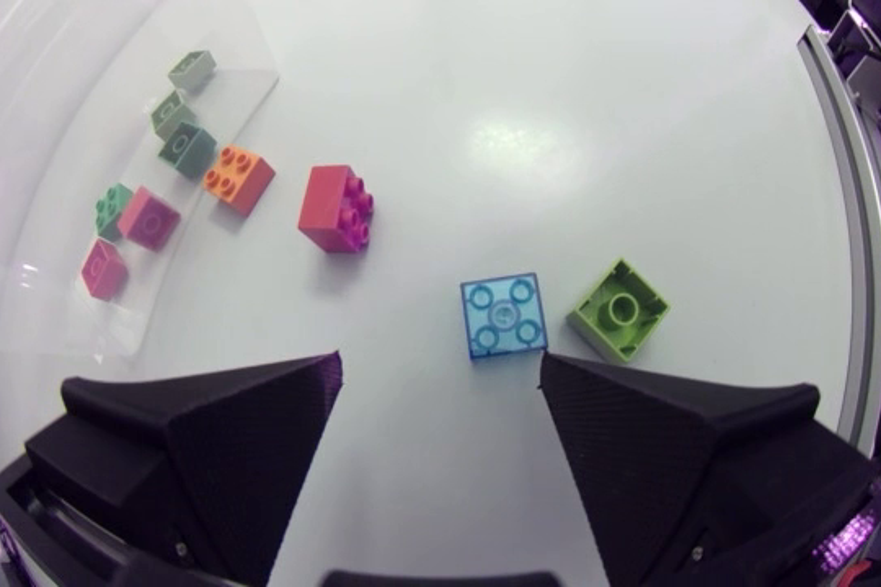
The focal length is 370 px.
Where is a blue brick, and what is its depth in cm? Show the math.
Location: (503, 315)
Edges: (465, 321), (542, 310)
Size in pixels = √((542 − 465)² + (321 − 310)²) = 78 px
Physical size ≈ 3.1 cm
Distance = focal length × physical size / size in pixels = 370 × 3.1 / 78 = 14.7 cm
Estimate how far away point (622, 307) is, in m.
0.140
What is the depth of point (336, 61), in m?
0.224
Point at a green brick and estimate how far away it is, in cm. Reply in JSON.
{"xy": [619, 310], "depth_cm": 14.2}
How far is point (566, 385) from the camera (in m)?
0.092
